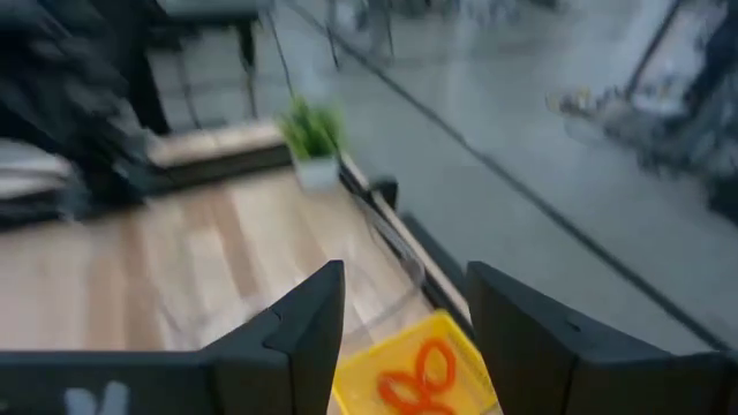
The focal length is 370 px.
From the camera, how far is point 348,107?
281.9 centimetres

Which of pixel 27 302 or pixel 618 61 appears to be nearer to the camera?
pixel 27 302

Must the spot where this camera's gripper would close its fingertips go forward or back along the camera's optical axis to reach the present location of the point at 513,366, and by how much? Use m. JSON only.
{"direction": "back", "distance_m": 0.031}

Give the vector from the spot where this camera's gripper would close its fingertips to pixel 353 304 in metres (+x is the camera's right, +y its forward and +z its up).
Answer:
(-0.032, 0.385, -0.107)

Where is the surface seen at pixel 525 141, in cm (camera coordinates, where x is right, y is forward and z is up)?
(109.5, 263.1, 48.2)

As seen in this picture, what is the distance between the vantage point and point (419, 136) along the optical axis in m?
2.569

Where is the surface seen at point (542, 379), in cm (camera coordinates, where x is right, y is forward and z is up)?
(3.1, 6.8, -3.1)

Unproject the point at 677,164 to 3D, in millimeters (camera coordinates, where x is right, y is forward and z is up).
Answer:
(2101, 2529, 310)

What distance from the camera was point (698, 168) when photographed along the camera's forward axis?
8.121ft

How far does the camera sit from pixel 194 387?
0.119 ft

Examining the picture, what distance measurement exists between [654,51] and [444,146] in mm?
2146

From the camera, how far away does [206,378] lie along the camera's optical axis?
3.6 cm

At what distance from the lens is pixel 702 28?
2812 millimetres

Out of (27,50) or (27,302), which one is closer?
(27,50)

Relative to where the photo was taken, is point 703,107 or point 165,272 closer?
point 165,272

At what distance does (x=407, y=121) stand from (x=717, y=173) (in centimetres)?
203.6

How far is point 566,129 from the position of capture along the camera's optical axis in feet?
9.221

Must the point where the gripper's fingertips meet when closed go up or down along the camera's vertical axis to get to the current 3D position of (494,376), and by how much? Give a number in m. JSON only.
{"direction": "down", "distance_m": 0.021}

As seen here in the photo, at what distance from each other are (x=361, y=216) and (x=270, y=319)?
0.554 m

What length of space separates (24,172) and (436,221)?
1.612 metres

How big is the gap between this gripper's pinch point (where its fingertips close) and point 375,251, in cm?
45.9

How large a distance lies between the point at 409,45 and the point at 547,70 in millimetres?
1401

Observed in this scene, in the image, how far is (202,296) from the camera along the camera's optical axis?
0.485 metres

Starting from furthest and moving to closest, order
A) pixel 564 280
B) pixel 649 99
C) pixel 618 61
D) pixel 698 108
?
pixel 618 61 > pixel 649 99 > pixel 698 108 > pixel 564 280

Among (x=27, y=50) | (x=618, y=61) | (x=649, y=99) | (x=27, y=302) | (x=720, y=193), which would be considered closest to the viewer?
(x=27, y=50)

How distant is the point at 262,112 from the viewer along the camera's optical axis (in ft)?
8.740

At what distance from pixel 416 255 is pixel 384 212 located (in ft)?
0.331
